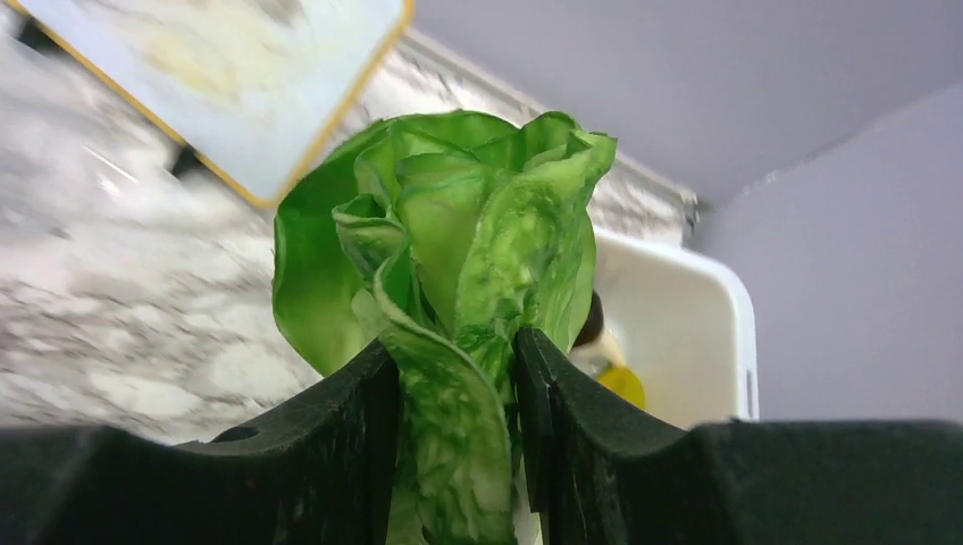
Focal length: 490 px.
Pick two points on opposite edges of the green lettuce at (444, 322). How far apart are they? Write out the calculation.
Physical span ≈ 9.6 cm
Endpoints: (274, 294), (570, 343)
Span in the image = √((570 - 274)² + (343 - 294)²) = 300 px
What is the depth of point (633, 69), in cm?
52.1
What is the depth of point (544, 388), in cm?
9.6
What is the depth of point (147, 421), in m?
0.360
